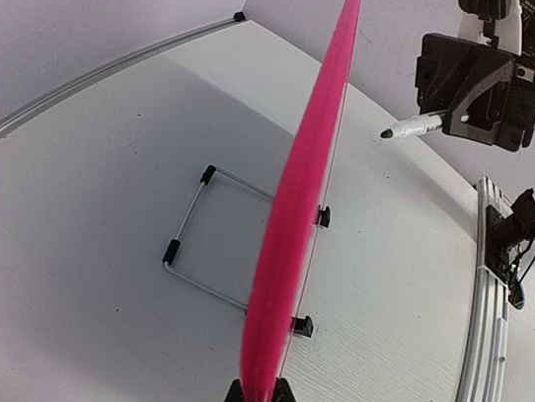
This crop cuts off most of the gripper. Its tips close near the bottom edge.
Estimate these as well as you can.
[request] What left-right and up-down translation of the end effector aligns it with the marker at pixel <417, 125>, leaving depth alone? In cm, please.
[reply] right: 7.2cm, then up: 6.5cm
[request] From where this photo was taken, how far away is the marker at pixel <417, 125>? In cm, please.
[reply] 14.4cm
